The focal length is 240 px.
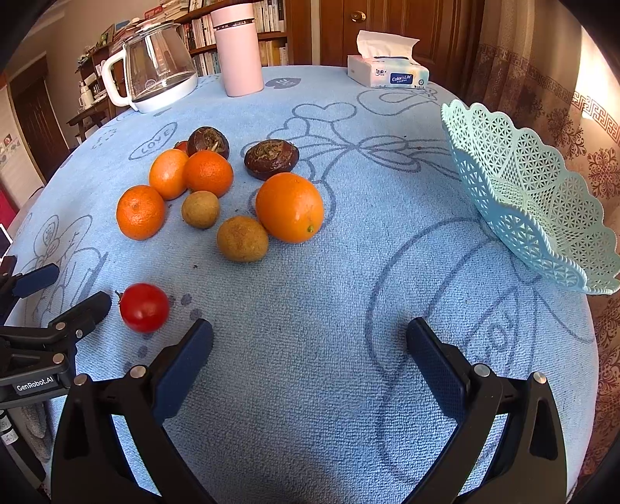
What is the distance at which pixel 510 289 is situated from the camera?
112 millimetres

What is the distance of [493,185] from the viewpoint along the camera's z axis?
16.5 cm

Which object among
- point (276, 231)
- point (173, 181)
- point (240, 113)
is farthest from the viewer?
point (240, 113)

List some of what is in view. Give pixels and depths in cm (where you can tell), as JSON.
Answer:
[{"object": "tissue box", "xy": [388, 70], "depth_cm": 28.3}, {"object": "pale blue lace basket", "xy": [535, 202]}, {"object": "red tomato", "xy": [144, 307], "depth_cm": 9.5}]

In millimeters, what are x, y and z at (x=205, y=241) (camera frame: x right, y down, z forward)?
(-65, -8, 142)

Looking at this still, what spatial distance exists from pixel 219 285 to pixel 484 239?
17.8 cm

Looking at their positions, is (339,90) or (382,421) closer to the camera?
(382,421)

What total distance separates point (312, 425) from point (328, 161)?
18.0 cm

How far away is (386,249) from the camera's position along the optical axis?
13.3 centimetres

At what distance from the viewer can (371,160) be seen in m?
0.184

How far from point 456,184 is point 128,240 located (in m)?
0.271

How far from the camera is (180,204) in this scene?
0.536 ft

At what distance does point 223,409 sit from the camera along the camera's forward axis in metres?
0.085

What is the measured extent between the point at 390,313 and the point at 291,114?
237 millimetres

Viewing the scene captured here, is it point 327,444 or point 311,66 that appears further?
point 311,66

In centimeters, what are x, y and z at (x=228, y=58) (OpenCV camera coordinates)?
(-11.7, -29.0, 25.0)

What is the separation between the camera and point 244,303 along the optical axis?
11.8cm

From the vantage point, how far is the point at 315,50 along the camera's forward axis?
0.918 m
